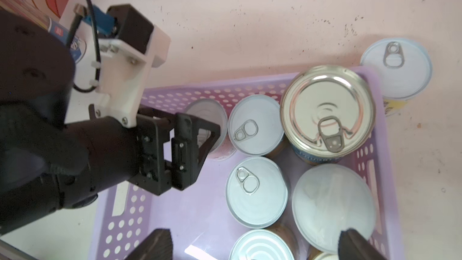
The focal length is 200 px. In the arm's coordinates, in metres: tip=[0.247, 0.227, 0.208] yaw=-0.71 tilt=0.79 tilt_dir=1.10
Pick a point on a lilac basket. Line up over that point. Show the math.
Lilac basket: pixel (192, 212)
Where the gripper would land: (291, 209)
Offset right in the picture ≈ -0.152 m
Offset up in the picture ≈ -0.009 m
Picture right, in the arm's axes = (cos(yaw), sin(yaw)) = (cos(-0.71), sin(-0.71)) = (0.758, -0.652)
Picture up, in the arm's axes = (-sin(yaw), cos(yaw)) = (0.652, 0.758)
Move = offset right · picture right + offset up · picture up = -0.152 · (0.758, -0.652) + (-0.009) · (0.652, 0.758) = (-0.121, 0.092) m
Target = tip + move = (0.247, 0.227) + (-0.121, 0.092) = (0.126, 0.319) m
Length of the move = √((-0.121)² + 0.092²) = 0.152 m
Lined up to begin with (within 0.02 m)? 0.152 ≥ 0.02, so no
